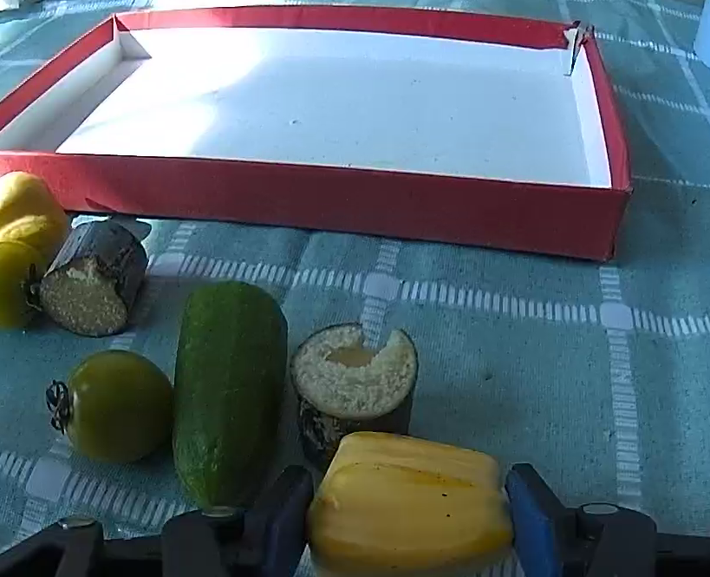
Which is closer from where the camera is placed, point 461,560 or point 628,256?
point 461,560

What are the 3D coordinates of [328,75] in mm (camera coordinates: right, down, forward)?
(-17, -127, 373)

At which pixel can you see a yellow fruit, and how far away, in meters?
[409, 514], 0.120 meters

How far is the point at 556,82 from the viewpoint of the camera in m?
0.368

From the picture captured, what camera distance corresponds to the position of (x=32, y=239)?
236mm

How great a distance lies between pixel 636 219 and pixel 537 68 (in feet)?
0.474

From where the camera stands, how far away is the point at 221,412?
0.173m

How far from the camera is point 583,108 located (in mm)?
336

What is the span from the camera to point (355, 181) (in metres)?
0.244

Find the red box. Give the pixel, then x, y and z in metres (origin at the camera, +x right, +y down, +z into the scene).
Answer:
[292,199], at (-0.025, -0.035, 0.256)

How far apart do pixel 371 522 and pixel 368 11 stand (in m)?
0.342

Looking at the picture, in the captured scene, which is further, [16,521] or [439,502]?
[16,521]

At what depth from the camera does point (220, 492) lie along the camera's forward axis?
166 millimetres

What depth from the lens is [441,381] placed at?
21.3cm

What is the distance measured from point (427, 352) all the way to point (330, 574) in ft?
0.373

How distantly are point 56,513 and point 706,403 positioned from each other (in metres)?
0.218

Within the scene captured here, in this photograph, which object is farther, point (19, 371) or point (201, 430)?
point (19, 371)

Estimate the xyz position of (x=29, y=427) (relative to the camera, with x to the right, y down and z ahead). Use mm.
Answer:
(-112, 45, 198)

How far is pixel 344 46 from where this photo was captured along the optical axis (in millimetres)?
391
